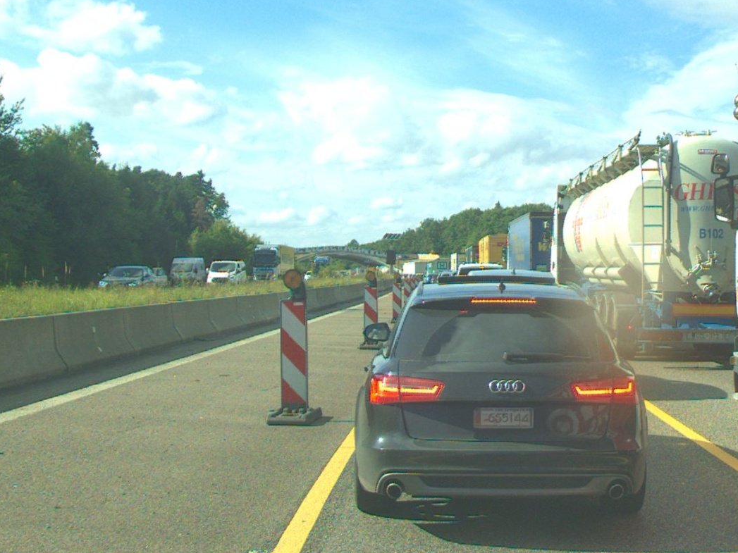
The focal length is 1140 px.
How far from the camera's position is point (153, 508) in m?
7.65

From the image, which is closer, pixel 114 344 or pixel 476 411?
pixel 476 411

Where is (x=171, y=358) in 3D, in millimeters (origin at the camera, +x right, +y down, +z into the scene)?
(-3359, 1345, 20035)

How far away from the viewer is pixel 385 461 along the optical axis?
256 inches

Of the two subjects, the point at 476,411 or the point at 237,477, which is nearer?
the point at 476,411

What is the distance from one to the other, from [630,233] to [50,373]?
957 centimetres

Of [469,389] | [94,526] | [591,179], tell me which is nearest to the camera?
[469,389]

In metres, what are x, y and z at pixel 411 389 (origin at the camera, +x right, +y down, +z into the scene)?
(0.25, 0.62, 6.54)

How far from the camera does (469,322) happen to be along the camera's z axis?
6.55 m

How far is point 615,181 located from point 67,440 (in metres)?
14.2

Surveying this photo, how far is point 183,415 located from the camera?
12.3 metres

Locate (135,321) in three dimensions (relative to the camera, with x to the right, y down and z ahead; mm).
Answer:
(-4285, 791, 21657)

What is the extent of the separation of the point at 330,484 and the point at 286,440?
228cm

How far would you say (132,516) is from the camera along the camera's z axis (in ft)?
24.2

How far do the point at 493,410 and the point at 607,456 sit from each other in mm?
688

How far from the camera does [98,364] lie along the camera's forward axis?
19055 millimetres

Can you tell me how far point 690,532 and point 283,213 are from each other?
619cm

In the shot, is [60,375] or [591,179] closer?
[60,375]

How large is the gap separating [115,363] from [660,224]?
922 centimetres

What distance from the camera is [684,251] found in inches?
719

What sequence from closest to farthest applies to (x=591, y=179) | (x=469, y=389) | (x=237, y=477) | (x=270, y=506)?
(x=469, y=389), (x=270, y=506), (x=237, y=477), (x=591, y=179)

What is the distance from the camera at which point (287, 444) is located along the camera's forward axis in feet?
33.8

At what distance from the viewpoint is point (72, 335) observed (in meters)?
18.3
